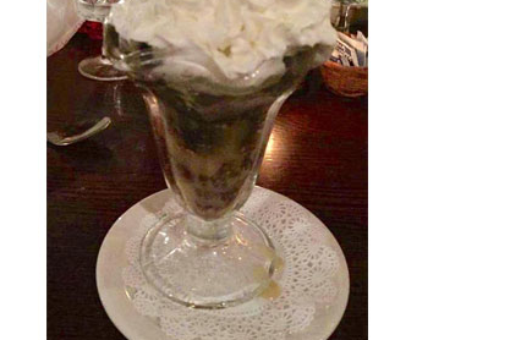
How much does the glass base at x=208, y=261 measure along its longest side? 0.085 m
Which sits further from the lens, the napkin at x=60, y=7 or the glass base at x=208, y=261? The napkin
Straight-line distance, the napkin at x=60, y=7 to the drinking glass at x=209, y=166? 0.346 m
